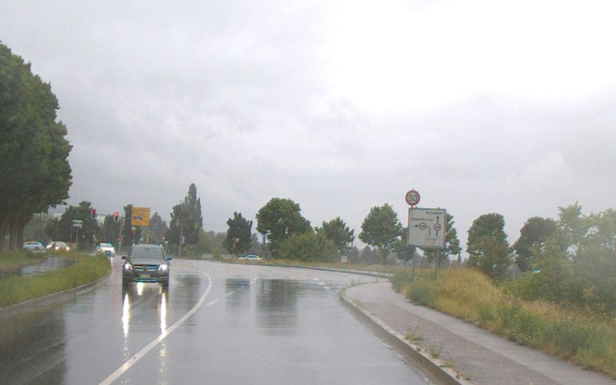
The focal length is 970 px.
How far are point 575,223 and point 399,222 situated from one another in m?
11.2

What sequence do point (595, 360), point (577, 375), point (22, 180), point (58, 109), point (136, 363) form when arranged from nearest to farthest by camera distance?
point (577, 375) → point (595, 360) → point (136, 363) → point (22, 180) → point (58, 109)

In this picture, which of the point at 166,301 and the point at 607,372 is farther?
the point at 166,301

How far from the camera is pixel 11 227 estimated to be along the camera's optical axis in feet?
246

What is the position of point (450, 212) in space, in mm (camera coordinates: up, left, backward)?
(-775, -5714, -39068)

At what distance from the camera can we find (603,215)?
28453 mm

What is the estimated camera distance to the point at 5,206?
65.8m

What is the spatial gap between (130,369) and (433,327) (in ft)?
26.2

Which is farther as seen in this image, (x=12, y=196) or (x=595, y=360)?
(x=12, y=196)

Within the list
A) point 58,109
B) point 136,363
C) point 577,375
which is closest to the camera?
point 577,375

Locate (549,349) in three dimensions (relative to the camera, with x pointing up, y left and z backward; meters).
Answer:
(-2.21, -3.58, -14.33)

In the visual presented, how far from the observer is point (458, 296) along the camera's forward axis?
2804 cm

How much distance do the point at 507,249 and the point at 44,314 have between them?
19.5 m

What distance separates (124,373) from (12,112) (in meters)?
28.9

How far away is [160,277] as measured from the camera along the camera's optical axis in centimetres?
3866

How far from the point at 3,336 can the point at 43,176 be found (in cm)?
3797

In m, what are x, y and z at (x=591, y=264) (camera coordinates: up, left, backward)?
(-1.90, -7.87, -26.95)

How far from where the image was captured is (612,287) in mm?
26595

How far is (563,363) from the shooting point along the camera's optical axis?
12966 mm

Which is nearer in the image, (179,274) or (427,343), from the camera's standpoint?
(427,343)

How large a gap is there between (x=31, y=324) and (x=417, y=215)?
18349 millimetres

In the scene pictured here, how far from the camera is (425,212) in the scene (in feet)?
129

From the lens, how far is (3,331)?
22.0 meters
